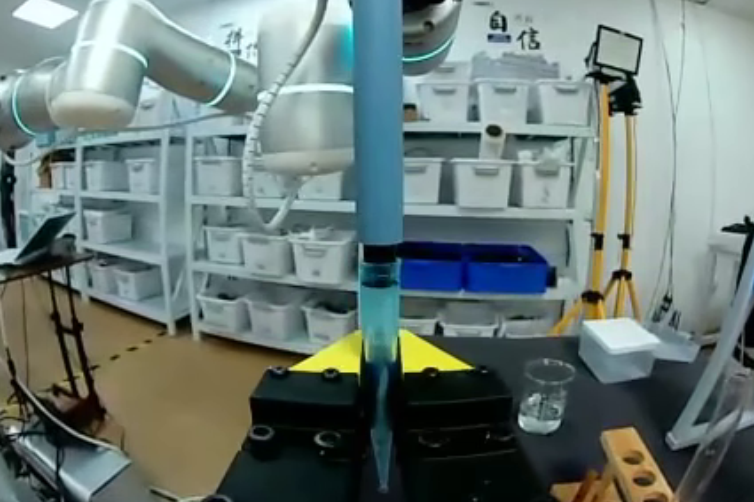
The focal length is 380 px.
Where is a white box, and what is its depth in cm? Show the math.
Position in the image: (479, 178)
Endpoints: (455, 184), (510, 184)
Span in the image = 510 - 455 = 55 px
Physical span ≈ 26.6 cm
Depth = focal length × physical span / span in the image = 380 × 26.6 / 55 = 183.8 cm
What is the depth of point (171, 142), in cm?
245.9
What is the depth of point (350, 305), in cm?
219.7
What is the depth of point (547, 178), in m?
1.72
